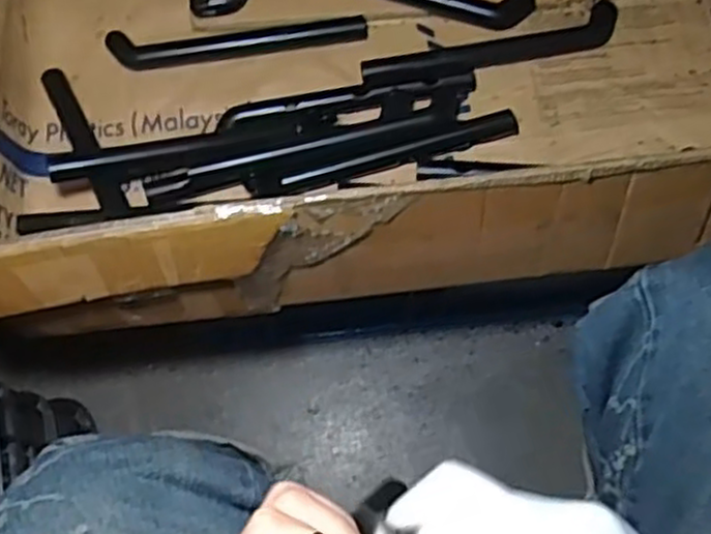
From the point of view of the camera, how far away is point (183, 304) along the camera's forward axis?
63.9 cm

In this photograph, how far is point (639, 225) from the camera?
624 millimetres

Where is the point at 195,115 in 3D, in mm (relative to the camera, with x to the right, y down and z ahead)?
(-147, -139, 720)

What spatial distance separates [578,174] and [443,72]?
198 mm

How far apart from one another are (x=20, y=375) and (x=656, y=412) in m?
0.648

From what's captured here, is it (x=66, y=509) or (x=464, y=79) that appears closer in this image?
(x=66, y=509)

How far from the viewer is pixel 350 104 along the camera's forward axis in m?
0.702

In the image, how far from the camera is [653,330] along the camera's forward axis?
49.2 cm

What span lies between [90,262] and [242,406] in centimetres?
35.9

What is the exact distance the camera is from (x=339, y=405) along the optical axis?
0.873 m

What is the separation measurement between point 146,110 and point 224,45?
9.6cm

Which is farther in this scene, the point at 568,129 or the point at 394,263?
the point at 568,129

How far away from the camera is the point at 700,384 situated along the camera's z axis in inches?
18.09

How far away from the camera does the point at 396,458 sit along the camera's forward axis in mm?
852

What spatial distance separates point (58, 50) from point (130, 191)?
0.158 metres

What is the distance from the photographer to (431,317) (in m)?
0.897

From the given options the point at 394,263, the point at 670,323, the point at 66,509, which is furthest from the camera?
the point at 394,263

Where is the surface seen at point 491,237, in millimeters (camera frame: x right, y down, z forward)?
(106, -23, 622)

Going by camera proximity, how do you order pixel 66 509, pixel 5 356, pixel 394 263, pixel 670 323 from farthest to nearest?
pixel 5 356
pixel 394 263
pixel 670 323
pixel 66 509

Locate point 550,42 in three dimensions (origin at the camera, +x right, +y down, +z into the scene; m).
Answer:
(0.180, -0.208, 0.731)

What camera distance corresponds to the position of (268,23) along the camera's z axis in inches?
28.98

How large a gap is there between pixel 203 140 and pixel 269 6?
0.146 meters

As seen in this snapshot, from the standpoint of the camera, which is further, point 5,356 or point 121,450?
point 5,356
